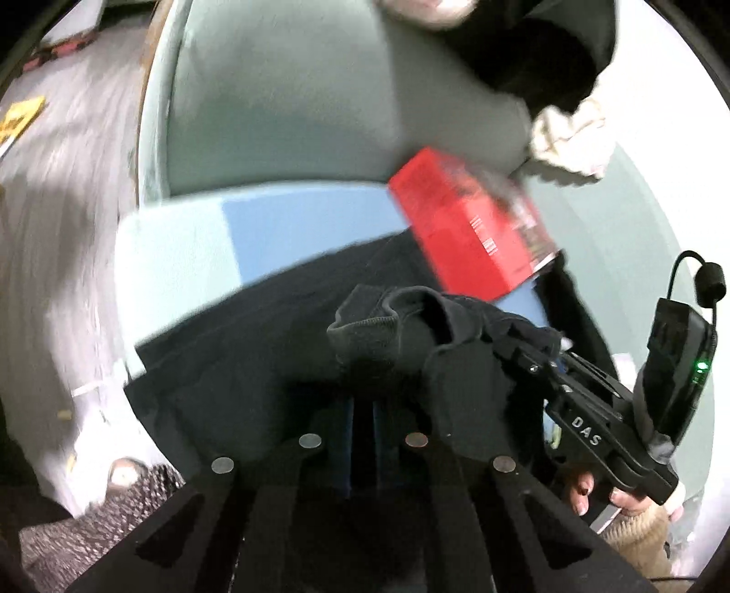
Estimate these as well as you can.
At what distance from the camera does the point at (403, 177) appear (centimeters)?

30.6 centimeters

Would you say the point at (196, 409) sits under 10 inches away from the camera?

Yes

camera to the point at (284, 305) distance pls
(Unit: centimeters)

18.1 centimeters

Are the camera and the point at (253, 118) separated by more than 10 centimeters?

Yes

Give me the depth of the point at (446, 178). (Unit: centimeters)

26.8 centimeters

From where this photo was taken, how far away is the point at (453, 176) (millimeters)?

278 millimeters

